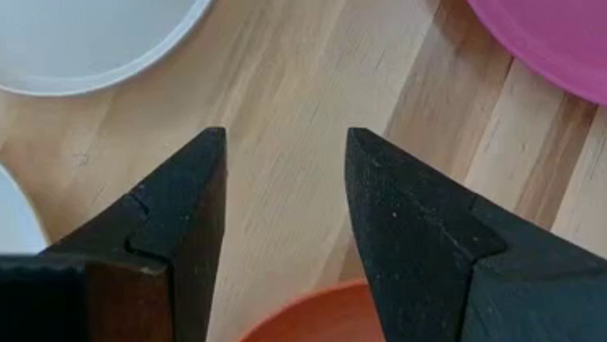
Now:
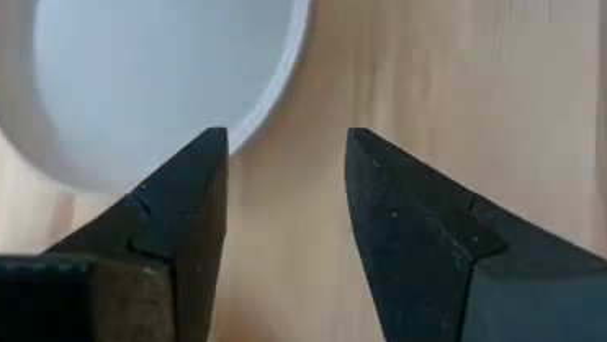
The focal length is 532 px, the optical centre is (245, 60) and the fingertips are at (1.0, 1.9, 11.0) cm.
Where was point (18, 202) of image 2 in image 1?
out of view
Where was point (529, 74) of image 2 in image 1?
[346, 106]
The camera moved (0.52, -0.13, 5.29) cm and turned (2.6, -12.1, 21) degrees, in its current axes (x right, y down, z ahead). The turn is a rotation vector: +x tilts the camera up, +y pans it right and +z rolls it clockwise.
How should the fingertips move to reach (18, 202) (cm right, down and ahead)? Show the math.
In image 1: out of view, so can't triangulate
Estimated depth ≈ 28.3 cm
Right of the camera = (x − centre x) × depth ÷ focal length = (18 − 245) × 28.3 ÷ 532 = -12.1 cm
Down from the camera = (y − centre y) × depth ÷ focal length = (202 − 60) × 28.3 ÷ 532 = 7.6 cm
From the fingertips = (right, down, depth) − fingertips = (-12.1, 7.6, 28.3) − (1.0, 1.9, 11.0) = (-13.1, 5.7, 17.3) cm
If I closed now, would that point be between the fingertips? no
